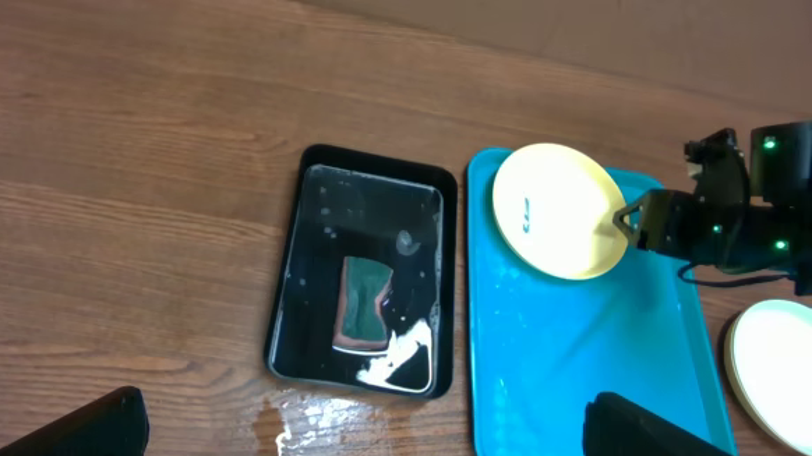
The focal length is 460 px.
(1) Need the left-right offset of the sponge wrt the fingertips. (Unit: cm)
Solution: Left by 0.7 centimetres.
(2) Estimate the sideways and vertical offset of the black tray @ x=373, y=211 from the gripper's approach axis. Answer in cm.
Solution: Right by 0.6 centimetres; down by 12.0 centimetres.
